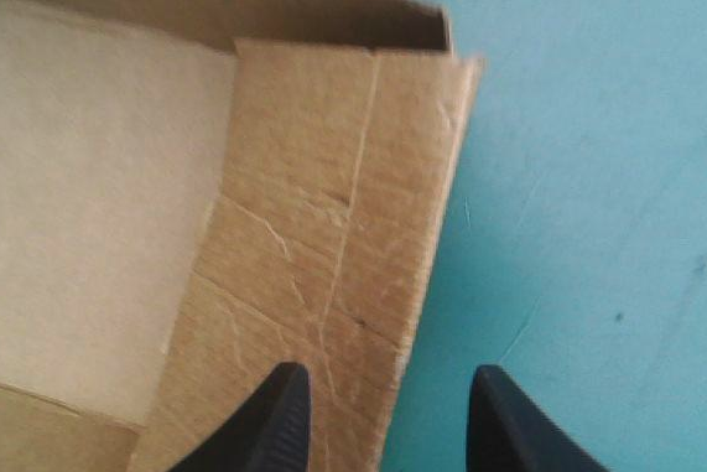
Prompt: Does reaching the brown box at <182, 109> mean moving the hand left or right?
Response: left

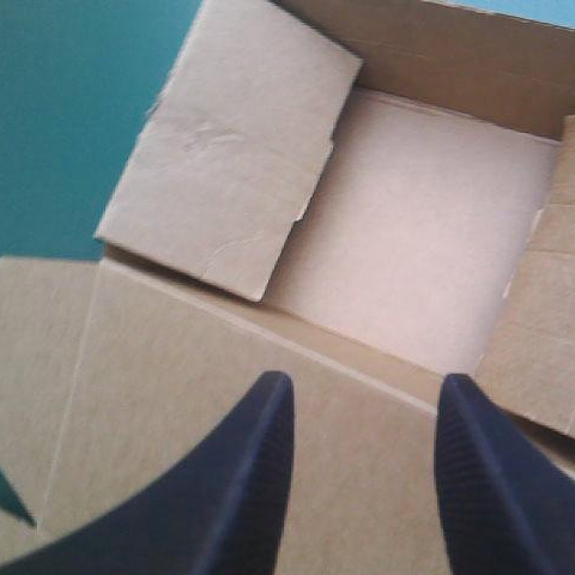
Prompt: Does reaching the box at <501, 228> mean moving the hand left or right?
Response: right

